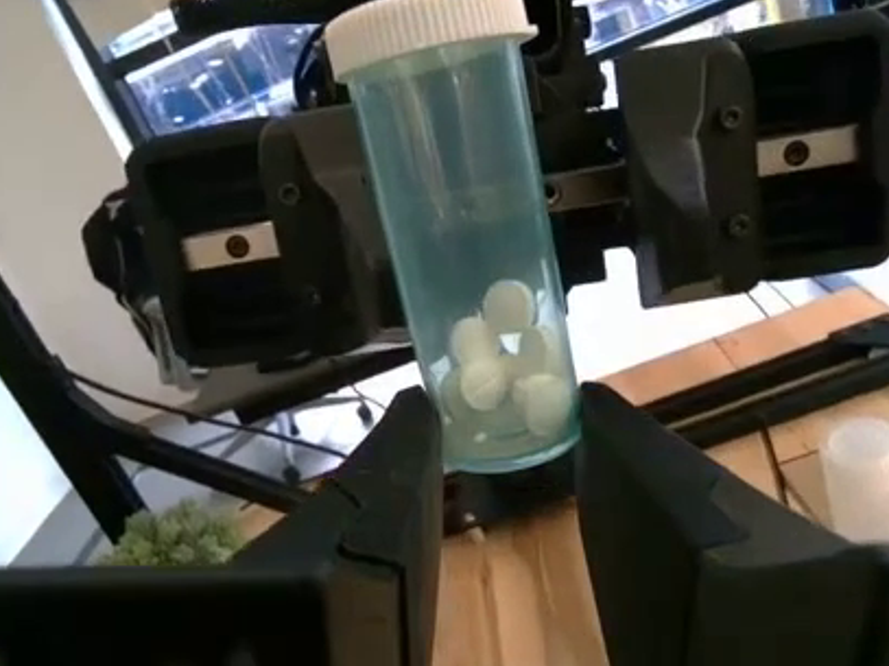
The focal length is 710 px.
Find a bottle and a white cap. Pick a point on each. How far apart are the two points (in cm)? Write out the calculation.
Bottle: pixel (422, 44), depth ≈ 9.7 cm
White cap: pixel (457, 12), depth ≈ 9.7 cm
Difference in the image plane ≈ 0.6 cm
Depth difference = 9.7 - 9.7 = 0.0 cm
Total distance = √(difference in the image plane² + depth difference²) = √(0.6² + 0.0²) = 0.6 cm
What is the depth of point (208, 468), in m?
0.64
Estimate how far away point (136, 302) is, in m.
2.55
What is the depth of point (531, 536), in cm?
62.4
